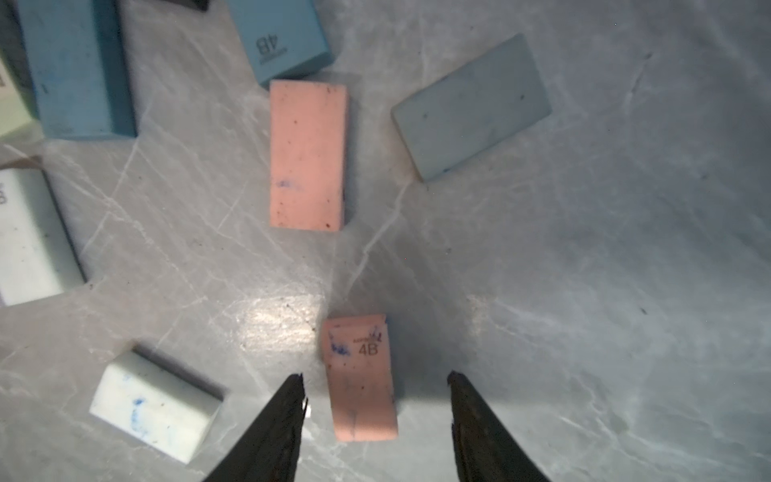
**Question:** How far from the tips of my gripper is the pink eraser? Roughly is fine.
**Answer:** About 0.01 m.

